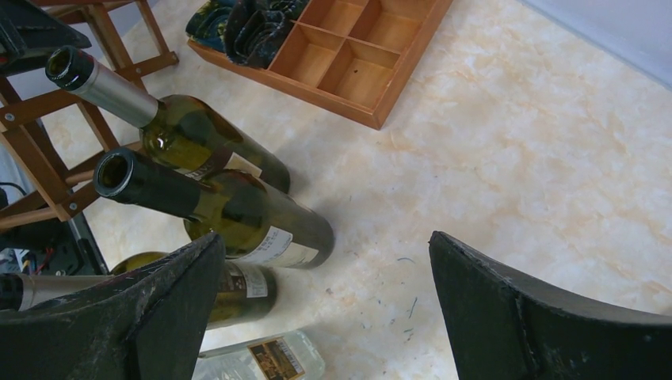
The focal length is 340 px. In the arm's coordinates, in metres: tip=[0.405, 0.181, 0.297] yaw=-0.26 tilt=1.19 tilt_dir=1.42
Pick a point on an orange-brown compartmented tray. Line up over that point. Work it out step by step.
Orange-brown compartmented tray: at (353, 47)
Where the gripper would land: (393, 279)
Gap right in the picture ≈ -0.033 m
Gap up in the picture ≈ 0.303 m
Picture right, in the arm's axes = (cos(yaw), sin(yaw)) = (cos(-0.26), sin(-0.26)) = (0.966, -0.257)
Picture up, in the arm's axes = (-sin(yaw), cos(yaw)) = (0.257, 0.966)
Move = gap right * picture right + gap up * picture up = -0.033 * (0.966, -0.257) + 0.303 * (0.257, 0.966) = (0.046, 0.301) m
New position = tip + move = (0.405, 0.181) + (0.046, 0.301) = (0.451, 0.482) m
Length of the move = sqrt(0.046^2 + 0.301^2) = 0.304 m
Lined up to begin with (within 0.02 m)? 0.304 >= 0.02, so no
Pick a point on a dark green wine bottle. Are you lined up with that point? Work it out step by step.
Dark green wine bottle: at (194, 142)
Where the gripper would land: (393, 279)
Gap right in the picture ≈ -0.155 m
Gap up in the picture ≈ 0.112 m
Picture right, in the arm's axes = (cos(yaw), sin(yaw)) = (cos(-0.26), sin(-0.26)) = (0.966, -0.257)
Picture up, in the arm's axes = (-sin(yaw), cos(yaw)) = (0.257, 0.966)
Move = gap right * picture right + gap up * picture up = -0.155 * (0.966, -0.257) + 0.112 * (0.257, 0.966) = (-0.121, 0.148) m
New position = tip + move = (0.405, 0.181) + (-0.121, 0.148) = (0.284, 0.329) m
Length of the move = sqrt((-0.121)^2 + 0.148^2) = 0.191 m
Lined up (within 0.02 m)? 0.191 >= 0.02, so no
